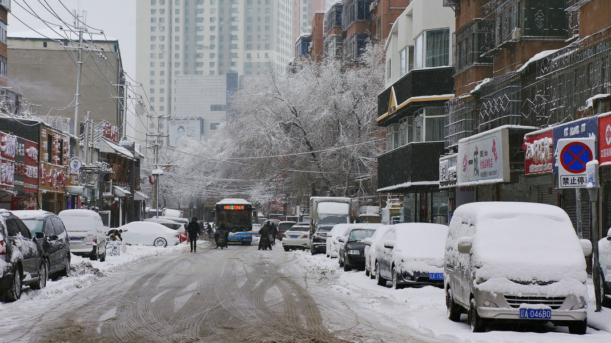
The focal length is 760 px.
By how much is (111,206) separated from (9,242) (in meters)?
55.5

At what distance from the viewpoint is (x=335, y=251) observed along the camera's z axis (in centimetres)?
2936

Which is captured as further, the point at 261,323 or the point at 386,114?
the point at 386,114

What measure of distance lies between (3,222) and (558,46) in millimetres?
17583

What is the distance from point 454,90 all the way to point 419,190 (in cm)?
703

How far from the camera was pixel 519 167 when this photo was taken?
23.5 metres

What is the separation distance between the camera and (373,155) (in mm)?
51312

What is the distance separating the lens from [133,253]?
33406mm

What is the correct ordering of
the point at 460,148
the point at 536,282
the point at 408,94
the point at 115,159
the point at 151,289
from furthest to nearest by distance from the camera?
the point at 115,159
the point at 408,94
the point at 460,148
the point at 151,289
the point at 536,282

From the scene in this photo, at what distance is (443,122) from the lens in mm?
32781

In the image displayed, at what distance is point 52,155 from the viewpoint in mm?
41469

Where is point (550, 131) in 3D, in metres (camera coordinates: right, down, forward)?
(6.47, -1.05, 20.11)

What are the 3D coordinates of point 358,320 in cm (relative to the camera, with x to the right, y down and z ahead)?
(83, 230, 1178)

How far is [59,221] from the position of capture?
20422 millimetres

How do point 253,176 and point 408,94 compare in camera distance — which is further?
point 253,176

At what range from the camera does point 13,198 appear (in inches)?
1435

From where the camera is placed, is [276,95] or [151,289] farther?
[276,95]

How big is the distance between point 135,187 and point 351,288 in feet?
207

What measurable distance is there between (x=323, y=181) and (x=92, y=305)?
1586 inches

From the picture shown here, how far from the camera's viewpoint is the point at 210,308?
13000mm

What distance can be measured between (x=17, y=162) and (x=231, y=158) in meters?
24.6

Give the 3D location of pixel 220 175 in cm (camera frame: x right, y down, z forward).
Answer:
(-773, 34, 6944)

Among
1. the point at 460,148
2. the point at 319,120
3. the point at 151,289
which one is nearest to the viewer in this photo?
the point at 151,289
